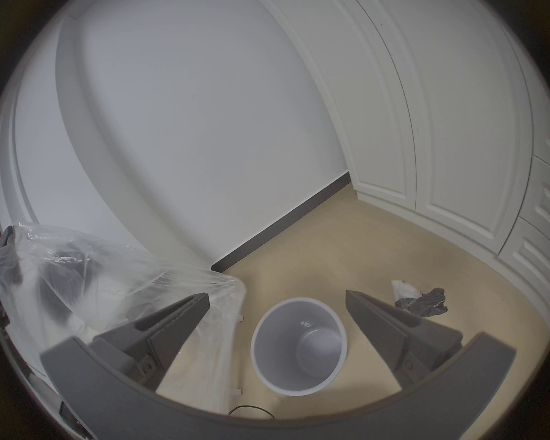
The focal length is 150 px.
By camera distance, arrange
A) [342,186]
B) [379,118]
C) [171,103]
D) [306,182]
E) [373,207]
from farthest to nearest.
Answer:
[342,186]
[306,182]
[373,207]
[171,103]
[379,118]

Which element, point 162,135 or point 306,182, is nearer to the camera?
point 162,135

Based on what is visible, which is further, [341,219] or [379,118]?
[341,219]

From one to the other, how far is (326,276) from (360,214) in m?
0.418

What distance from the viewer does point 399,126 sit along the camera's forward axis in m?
0.359

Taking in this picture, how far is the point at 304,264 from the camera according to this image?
73.1cm

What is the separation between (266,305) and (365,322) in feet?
2.225

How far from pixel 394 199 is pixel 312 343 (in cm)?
70.5

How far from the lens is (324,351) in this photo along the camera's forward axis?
1.263 feet

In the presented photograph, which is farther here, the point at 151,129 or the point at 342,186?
the point at 342,186

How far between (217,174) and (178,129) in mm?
318

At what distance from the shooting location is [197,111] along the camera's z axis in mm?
590

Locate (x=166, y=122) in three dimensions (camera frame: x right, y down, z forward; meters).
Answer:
(-0.550, -0.495, 0.556)

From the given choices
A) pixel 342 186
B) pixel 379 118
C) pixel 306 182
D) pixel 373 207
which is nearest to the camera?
pixel 379 118

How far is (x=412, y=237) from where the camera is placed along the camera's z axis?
0.510 meters

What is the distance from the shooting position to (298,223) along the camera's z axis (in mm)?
1015

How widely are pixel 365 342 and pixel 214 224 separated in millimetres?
912

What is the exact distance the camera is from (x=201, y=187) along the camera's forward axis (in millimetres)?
753

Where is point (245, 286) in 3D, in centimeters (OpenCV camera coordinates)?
(-16.7, 37.5, 79.8)

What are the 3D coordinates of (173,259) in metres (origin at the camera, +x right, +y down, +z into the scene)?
(-0.506, 0.192, 0.636)

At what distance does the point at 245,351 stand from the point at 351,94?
113.8 cm

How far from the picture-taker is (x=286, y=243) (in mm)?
914

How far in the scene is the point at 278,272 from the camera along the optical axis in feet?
2.524
